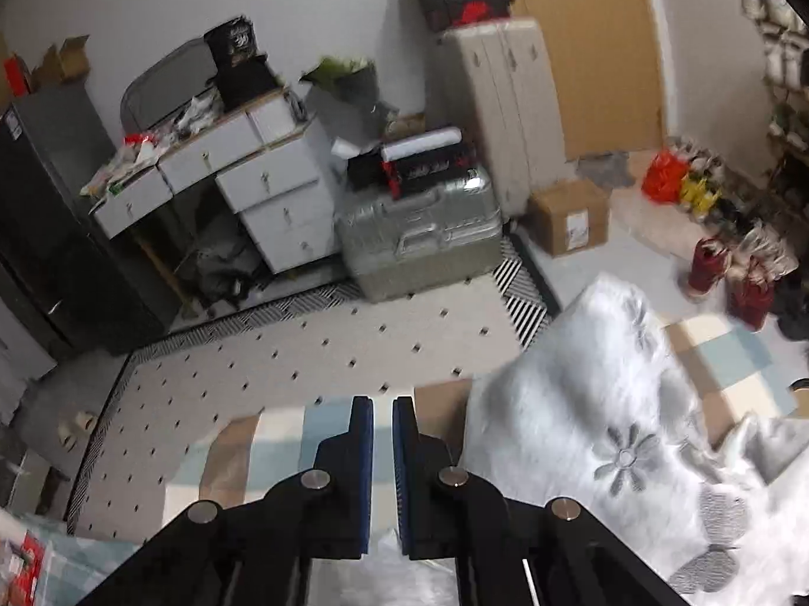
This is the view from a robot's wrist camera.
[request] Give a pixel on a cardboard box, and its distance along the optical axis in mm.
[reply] (570,217), 976 millimeters
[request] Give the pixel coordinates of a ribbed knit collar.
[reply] I don't see the ribbed knit collar anywhere in the frame.
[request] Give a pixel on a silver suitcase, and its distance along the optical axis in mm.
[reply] (420,235), 995 millimeters
